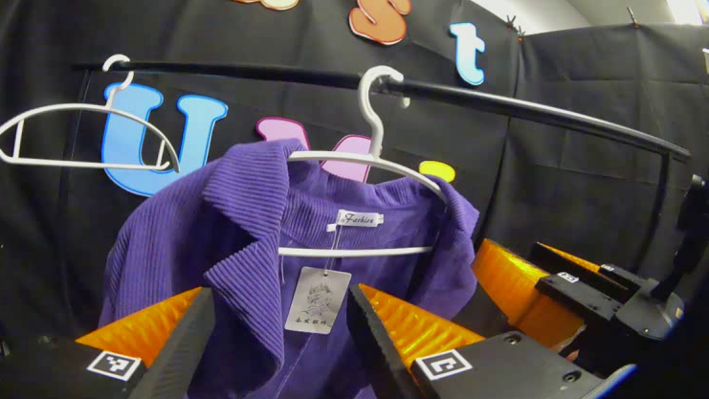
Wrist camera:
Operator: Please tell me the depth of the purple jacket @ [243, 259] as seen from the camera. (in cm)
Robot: 18.3
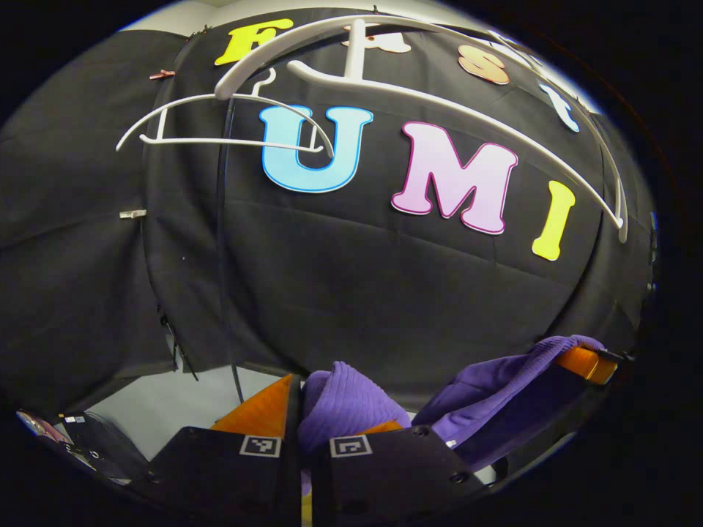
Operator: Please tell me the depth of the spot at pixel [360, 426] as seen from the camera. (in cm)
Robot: 8.0
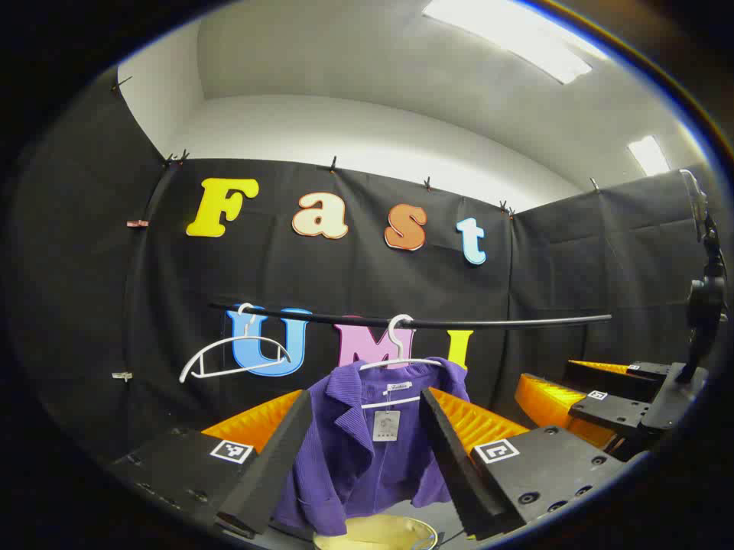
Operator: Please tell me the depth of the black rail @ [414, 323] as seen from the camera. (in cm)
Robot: 42.2
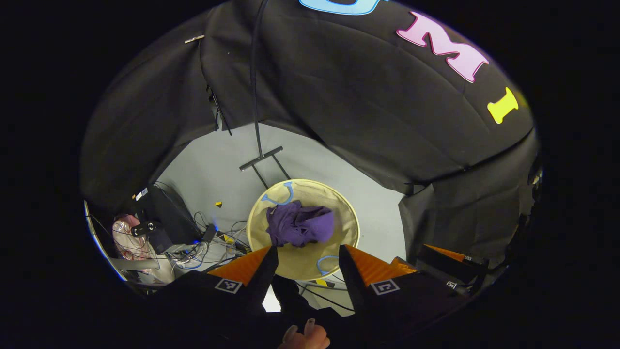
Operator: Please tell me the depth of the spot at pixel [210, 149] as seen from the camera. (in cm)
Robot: 96.6
